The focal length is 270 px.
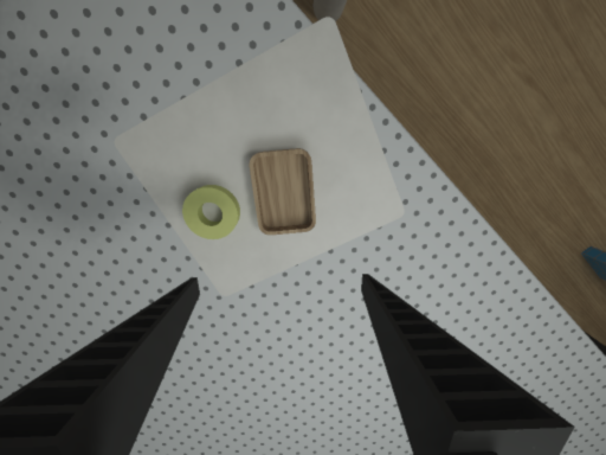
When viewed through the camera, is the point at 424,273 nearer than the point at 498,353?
Yes

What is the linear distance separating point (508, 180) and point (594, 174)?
1.068 ft

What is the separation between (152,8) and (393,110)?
78.5 centimetres

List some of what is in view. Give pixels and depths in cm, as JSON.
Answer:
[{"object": "tray", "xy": [283, 191], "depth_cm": 35.2}]

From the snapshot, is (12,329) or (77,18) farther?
(12,329)

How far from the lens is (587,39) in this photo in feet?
2.761

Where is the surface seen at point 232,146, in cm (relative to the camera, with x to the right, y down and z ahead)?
(-8.8, -10.2, 33.3)

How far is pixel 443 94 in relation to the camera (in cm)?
88.2

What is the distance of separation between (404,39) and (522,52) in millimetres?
388

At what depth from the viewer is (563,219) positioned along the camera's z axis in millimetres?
1052

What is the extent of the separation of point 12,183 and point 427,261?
1.878 feet

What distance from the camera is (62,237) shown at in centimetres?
36.8

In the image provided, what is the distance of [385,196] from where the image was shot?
0.361m

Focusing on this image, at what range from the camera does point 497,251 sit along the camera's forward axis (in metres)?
0.397

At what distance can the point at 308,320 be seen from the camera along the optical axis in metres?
0.429

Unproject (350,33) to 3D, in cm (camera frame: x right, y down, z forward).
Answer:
(14.7, -59.4, 81.6)

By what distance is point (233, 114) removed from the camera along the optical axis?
0.321m

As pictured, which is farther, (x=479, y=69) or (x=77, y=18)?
(x=479, y=69)
